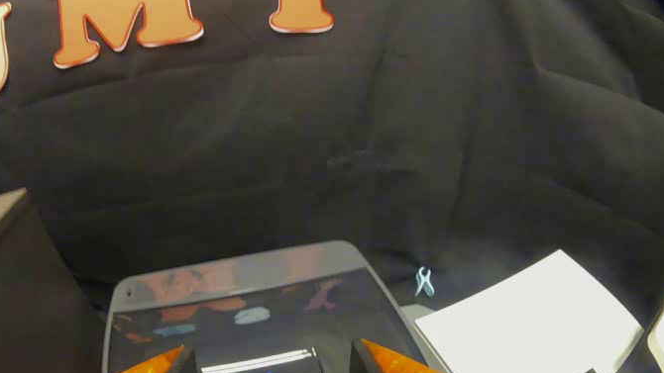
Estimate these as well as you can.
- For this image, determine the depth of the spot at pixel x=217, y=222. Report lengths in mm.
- 888 mm
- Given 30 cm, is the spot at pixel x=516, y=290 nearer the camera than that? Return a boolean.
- false
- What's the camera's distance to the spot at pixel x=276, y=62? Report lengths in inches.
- 29.5 in
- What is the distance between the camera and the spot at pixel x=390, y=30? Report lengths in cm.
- 80.7 cm
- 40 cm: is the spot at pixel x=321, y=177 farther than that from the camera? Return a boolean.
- true
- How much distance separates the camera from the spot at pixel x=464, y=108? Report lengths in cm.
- 98.7 cm
